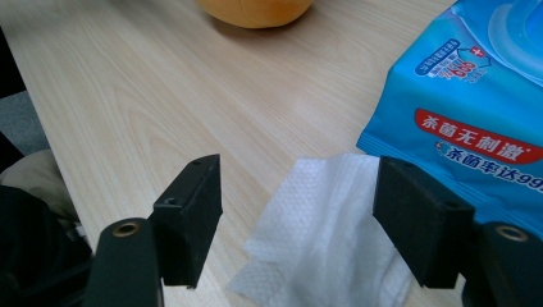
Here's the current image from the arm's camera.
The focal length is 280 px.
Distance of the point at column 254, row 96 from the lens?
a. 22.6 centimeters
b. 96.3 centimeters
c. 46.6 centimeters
a.

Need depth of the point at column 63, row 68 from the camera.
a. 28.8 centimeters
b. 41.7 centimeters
a.

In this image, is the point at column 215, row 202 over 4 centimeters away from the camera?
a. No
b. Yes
b.

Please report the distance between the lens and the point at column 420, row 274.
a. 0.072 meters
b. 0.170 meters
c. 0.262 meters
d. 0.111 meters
a.

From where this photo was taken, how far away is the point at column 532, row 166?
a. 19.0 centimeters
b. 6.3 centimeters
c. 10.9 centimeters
c.

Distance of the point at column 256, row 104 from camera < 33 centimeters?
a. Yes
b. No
a.

